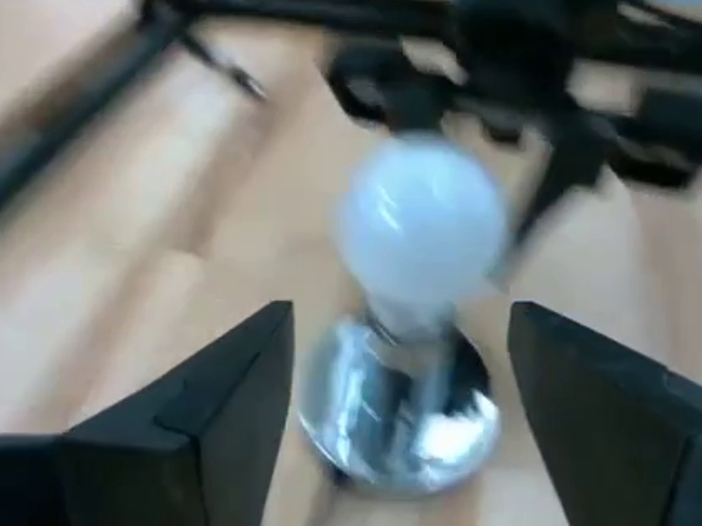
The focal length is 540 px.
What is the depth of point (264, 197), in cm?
38.5
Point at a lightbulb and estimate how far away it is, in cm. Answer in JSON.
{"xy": [422, 236], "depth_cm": 16.7}
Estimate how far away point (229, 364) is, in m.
0.075
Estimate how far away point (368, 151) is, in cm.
42.4
